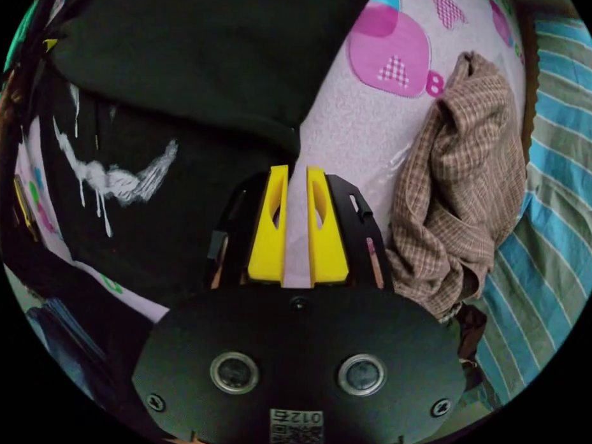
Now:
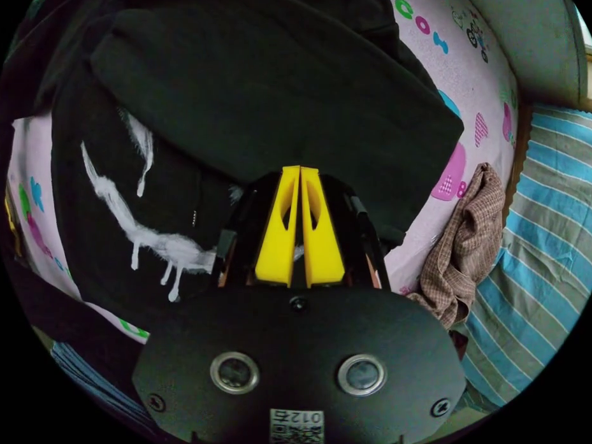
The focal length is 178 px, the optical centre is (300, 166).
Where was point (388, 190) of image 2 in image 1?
[237, 64]
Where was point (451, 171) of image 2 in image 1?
[398, 50]
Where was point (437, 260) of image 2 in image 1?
[405, 192]
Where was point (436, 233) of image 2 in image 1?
[398, 149]
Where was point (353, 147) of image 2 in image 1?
[183, 32]
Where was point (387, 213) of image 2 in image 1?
[245, 95]
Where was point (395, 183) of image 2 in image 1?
[246, 53]
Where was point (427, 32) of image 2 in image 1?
out of view
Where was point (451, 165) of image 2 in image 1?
[394, 42]
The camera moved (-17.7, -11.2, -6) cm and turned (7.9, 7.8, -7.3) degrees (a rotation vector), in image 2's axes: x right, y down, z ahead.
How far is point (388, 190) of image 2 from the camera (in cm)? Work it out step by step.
Same point in image 1: (237, 64)
Lens distortion: too large to triangulate
Depth ≈ 20.7 cm
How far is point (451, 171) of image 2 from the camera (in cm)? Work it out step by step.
Same point in image 1: (398, 50)
Lens distortion: too large to triangulate
Depth ≈ 26.7 cm
